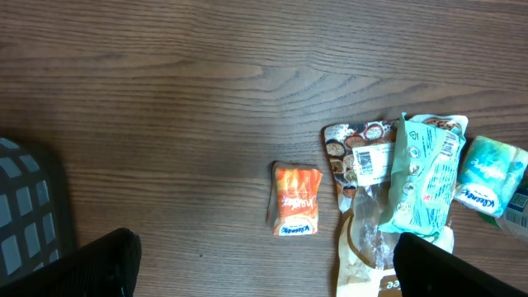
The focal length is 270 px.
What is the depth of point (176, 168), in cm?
29.4
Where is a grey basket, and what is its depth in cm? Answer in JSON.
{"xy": [24, 205], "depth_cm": 21.2}
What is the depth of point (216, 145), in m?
0.29
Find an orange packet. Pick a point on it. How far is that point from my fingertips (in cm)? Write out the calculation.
Where the fingertips would meet: pixel (262, 244), depth ~ 9.5 cm
Orange packet: pixel (298, 199), depth ~ 27.4 cm
Forward = object depth - fingertip depth = 27.4 - 9.5 = 17.9 cm
Right of the fingertips ~ 3.5 cm
Down from the fingertips ~ 1.7 cm
Total distance = sqrt(forward**2 + right**2 + down**2) = sqrt(17.9**2 + 3.5**2 + 1.7**2) = 18.3 cm
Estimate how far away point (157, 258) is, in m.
0.31
